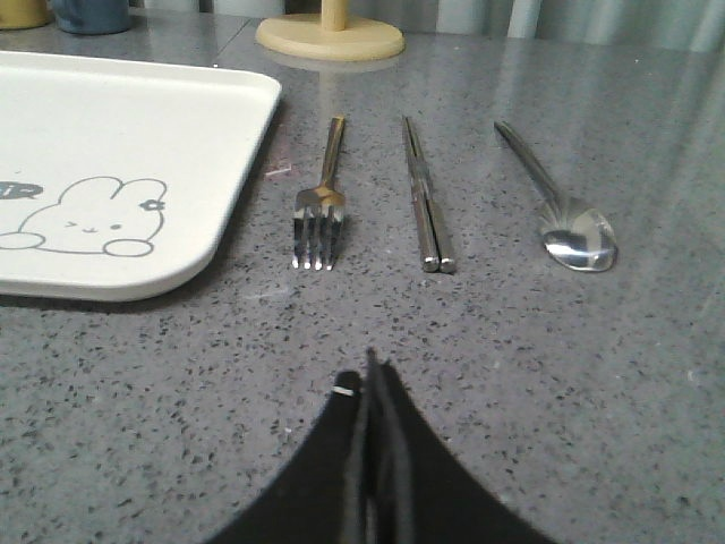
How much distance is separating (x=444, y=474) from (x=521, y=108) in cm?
40.7

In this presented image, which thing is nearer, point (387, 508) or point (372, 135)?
point (387, 508)

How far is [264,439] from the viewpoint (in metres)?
0.167

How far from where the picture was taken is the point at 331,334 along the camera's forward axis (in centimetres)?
20.7

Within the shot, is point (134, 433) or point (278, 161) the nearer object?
point (134, 433)

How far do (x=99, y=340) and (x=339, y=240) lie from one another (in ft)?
0.350

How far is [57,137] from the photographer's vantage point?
0.327m

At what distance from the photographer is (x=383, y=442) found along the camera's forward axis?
8.6cm

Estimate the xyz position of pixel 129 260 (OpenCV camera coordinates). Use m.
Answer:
(-0.096, 0.001, 0.234)

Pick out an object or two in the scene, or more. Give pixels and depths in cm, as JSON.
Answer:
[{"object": "fork", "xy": [321, 205], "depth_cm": 25.6}, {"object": "spoon", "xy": [561, 210], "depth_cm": 29.8}]

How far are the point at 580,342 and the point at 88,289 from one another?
0.182 meters

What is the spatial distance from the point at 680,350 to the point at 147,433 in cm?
19.0

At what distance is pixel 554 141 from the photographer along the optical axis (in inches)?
15.12

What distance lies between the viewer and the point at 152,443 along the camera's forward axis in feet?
0.536

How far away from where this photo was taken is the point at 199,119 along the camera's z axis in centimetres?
36.8

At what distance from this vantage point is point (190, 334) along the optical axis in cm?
20.2

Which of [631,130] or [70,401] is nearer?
[70,401]

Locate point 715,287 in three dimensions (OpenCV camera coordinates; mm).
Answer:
(158, 13, 250)
